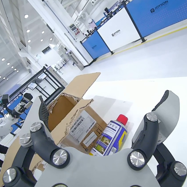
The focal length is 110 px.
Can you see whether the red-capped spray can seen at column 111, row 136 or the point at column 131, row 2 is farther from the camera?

the point at column 131, row 2

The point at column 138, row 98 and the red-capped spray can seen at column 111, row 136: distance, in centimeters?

19.4 cm

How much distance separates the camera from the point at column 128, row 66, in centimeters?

226.0 cm

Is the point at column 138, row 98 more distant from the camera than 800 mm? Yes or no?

no

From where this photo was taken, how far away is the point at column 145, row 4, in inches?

80.9 in

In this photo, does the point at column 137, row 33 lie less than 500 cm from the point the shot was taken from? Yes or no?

yes

